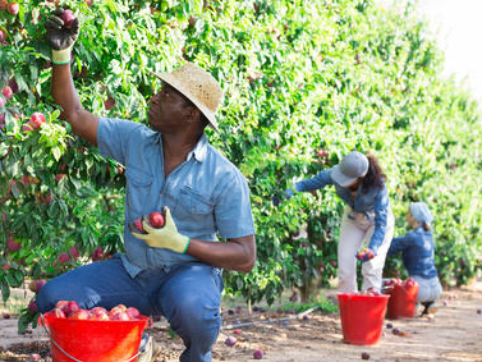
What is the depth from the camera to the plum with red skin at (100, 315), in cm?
244.3
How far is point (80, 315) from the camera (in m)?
2.432
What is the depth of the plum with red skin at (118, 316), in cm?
247.5
